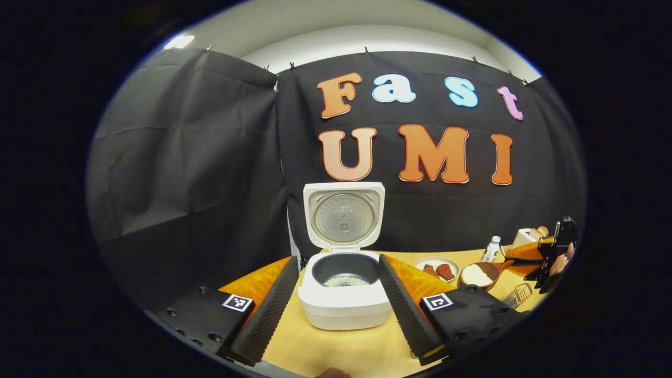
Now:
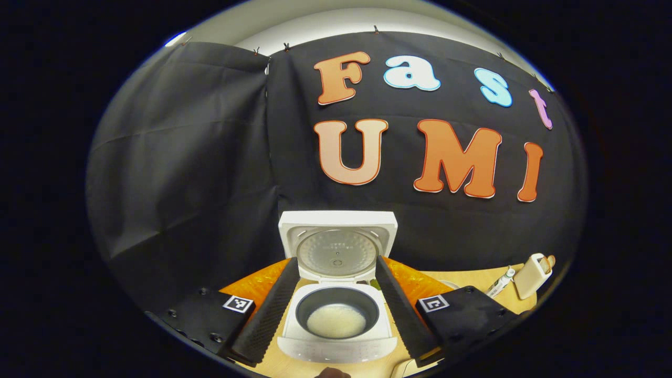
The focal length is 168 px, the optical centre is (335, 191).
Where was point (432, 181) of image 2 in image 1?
[413, 172]
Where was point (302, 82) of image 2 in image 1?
[307, 98]
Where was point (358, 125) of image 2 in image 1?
[353, 133]
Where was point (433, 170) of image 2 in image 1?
[414, 163]
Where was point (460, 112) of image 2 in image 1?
[432, 116]
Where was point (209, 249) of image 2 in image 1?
[227, 235]
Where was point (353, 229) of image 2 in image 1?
[355, 193]
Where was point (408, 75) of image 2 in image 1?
[391, 91]
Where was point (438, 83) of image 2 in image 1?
[414, 95]
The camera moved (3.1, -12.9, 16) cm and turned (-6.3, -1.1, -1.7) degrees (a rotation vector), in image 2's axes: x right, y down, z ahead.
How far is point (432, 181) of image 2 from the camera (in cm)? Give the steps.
Match in image 1: (413, 172)
Lens distortion: too large to triangulate
Depth by eye ≈ 56.4 cm
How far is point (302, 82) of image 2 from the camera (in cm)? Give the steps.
Match in image 1: (307, 98)
Lens distortion: too large to triangulate
Depth by eye ≈ 71.5 cm
